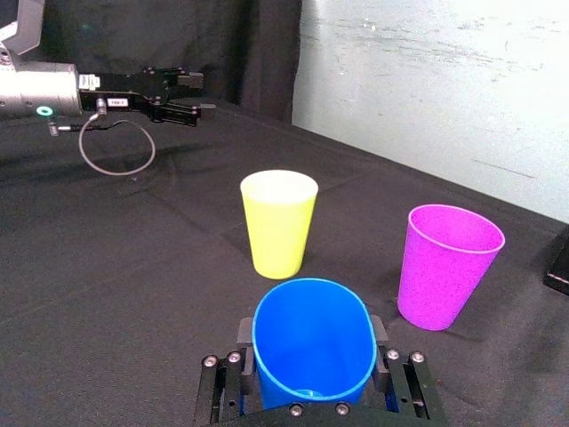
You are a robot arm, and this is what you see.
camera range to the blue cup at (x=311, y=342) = 189 mm
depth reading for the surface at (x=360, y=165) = 552 mm
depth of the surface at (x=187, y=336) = 254 mm
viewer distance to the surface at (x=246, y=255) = 339 mm
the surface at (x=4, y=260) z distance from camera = 321 mm
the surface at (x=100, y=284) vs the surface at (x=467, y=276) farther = the surface at (x=100, y=284)
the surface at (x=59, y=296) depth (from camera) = 284 mm
